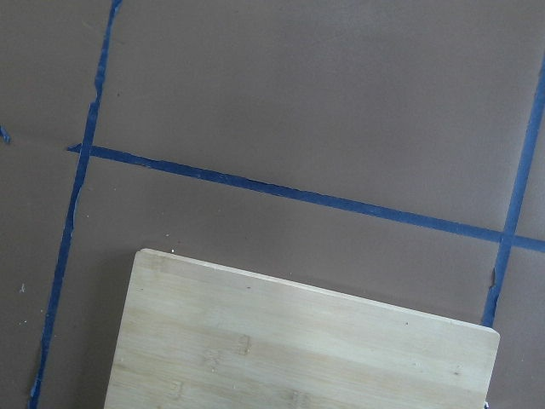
> From the camera, how far is pixel (239, 365)?
14.1 in.
> From this vantage point, how far off is pixel (216, 137)?
14.8 in.
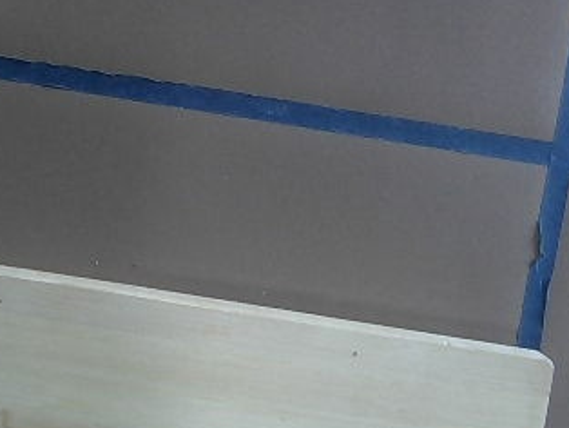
> From the camera, how far is pixel (395, 298)?
14.1 in.
> From this vantage point, how far off is pixel (192, 77)?
13.5 in.
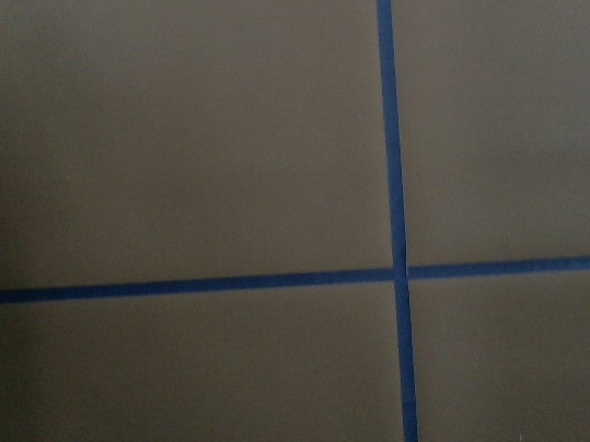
> From the camera, how far is pixel (24, 278)?
15.0 in.
> From this vantage point, how far off is pixel (443, 4)?
13.5 in.
